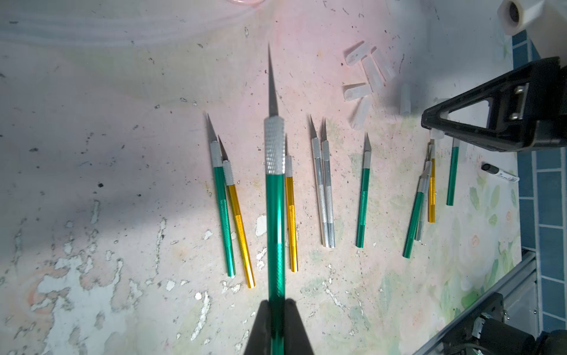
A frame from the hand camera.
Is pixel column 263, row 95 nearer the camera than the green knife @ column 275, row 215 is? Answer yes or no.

no

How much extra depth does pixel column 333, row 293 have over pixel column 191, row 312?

roughly 65 millimetres

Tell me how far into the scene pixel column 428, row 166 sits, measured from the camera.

roughly 298 millimetres

